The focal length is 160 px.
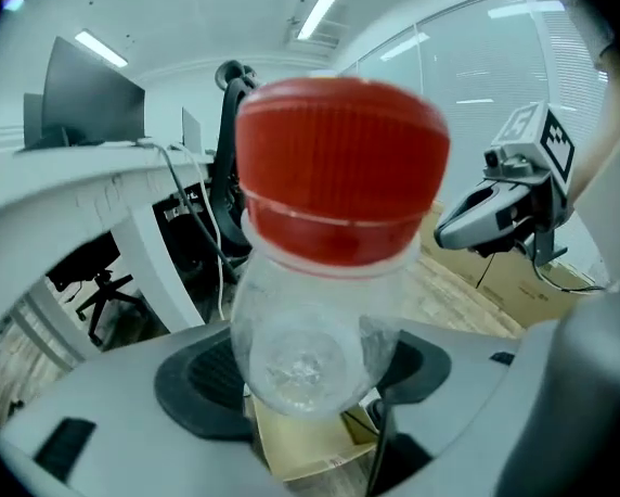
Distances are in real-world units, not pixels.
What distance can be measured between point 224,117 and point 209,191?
255 mm

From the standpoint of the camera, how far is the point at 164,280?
0.20 m

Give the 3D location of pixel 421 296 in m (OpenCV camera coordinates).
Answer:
(0.707, 0.313, 0.920)

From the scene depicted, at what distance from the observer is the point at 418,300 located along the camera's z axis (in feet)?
2.96

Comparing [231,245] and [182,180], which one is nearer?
[182,180]

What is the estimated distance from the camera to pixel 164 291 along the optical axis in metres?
0.20

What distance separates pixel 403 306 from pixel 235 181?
43.53 inches

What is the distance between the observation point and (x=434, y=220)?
1.27 meters

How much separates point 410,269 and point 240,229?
4.003ft

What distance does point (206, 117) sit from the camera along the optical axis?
7.176 feet

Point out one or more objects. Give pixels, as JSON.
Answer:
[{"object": "clear plastic bottle", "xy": [317, 313]}]

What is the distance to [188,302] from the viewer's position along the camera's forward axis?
0.841ft

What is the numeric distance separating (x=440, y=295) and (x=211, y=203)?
136.0cm

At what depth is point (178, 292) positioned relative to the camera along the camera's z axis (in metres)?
0.23

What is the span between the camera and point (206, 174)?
44.4cm

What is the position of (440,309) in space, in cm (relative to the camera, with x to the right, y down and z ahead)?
(78.5, 37.5, 81.5)
